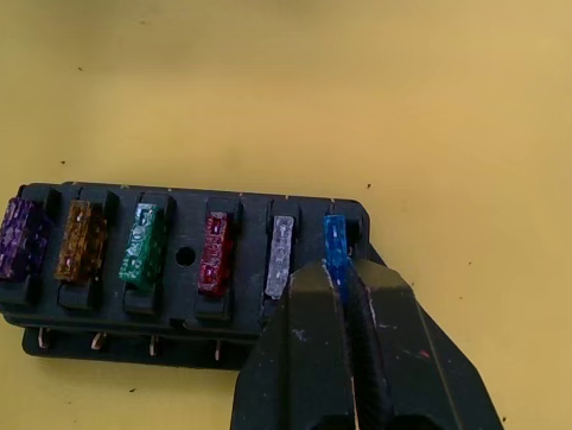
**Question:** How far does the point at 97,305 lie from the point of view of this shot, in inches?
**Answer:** The camera is 4.6 in from the point at 97,305.

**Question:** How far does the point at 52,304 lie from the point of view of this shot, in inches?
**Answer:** The camera is 4.6 in from the point at 52,304.

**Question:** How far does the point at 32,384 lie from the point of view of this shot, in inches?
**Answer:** The camera is 5.2 in from the point at 32,384.

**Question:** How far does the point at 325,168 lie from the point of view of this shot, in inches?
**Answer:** The camera is 6.0 in from the point at 325,168.

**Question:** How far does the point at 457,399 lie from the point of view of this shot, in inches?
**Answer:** The camera is 2.4 in from the point at 457,399.

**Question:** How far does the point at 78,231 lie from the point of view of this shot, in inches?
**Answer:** The camera is 4.6 in from the point at 78,231.

